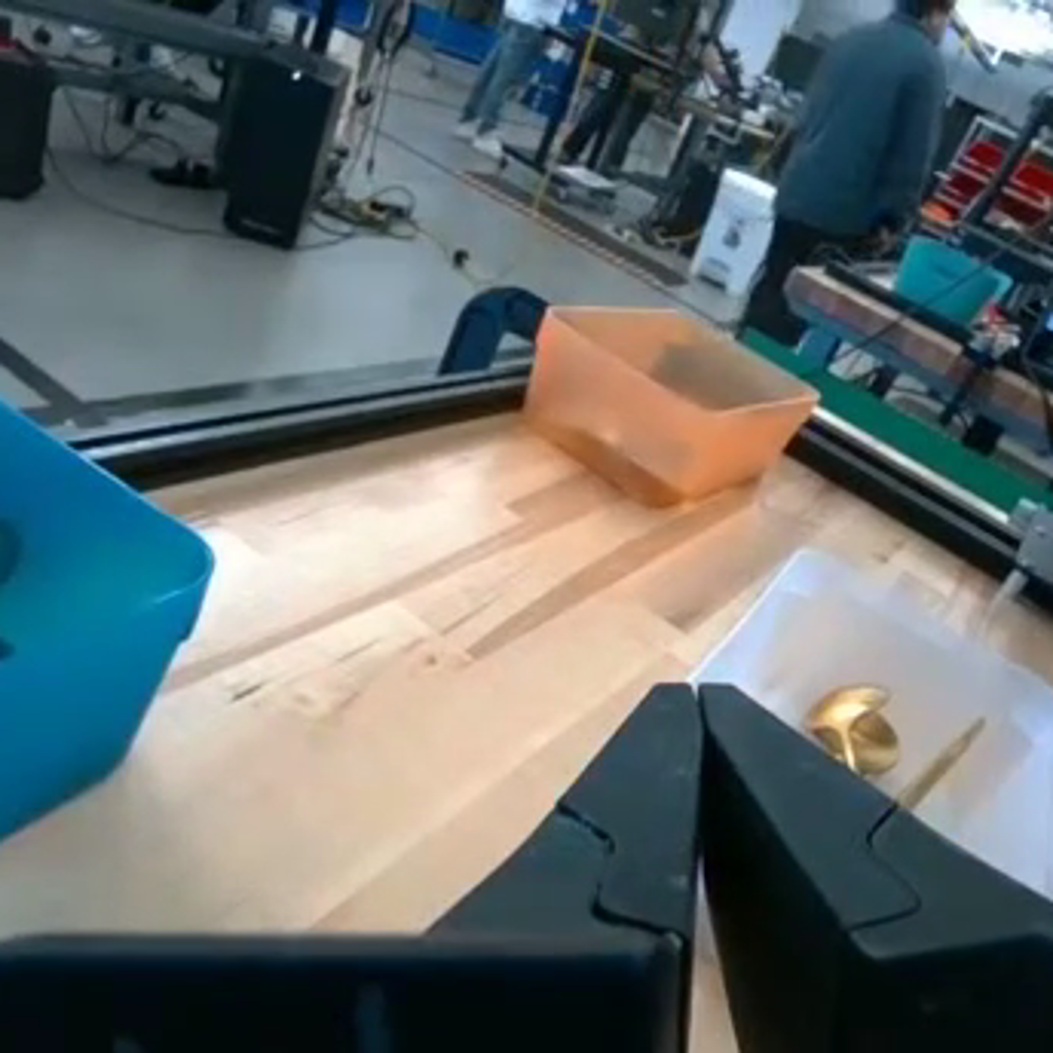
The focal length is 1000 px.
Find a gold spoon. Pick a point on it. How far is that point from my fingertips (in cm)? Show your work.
Where the fingertips would meet: at (701, 733), depth ~ 11.0 cm
Gold spoon: at (852, 730), depth ~ 41.2 cm
Ahead = object depth - fingertip depth = 41.2 - 11.0 = 30.2 cm
Right of the fingertips ~ 9.1 cm
Down from the fingertips ~ 5.2 cm
Distance = sqrt(ahead**2 + right**2 + down**2) = sqrt(30.2**2 + 9.1**2 + 5.2**2) = 32.0 cm
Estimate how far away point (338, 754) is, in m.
0.308
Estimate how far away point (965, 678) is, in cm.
41.7
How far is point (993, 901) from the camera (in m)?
0.060
